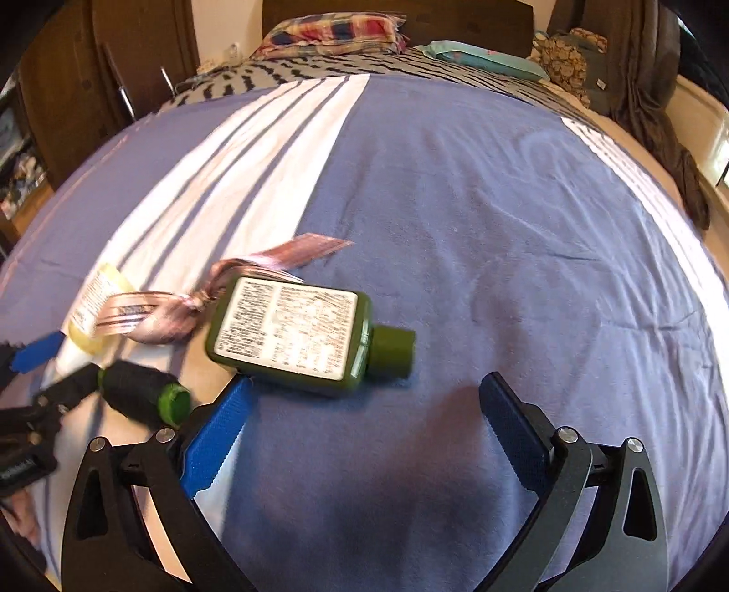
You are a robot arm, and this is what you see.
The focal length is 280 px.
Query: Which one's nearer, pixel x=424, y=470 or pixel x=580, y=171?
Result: pixel x=424, y=470
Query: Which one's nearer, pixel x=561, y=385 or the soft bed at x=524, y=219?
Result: pixel x=561, y=385
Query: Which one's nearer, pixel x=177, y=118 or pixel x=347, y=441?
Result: pixel x=347, y=441
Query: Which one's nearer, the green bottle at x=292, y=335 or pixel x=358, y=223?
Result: green bottle at x=292, y=335
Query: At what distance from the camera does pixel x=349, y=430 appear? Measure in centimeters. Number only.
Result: 10.2
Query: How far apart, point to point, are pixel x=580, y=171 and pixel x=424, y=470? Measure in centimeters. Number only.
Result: 38.6
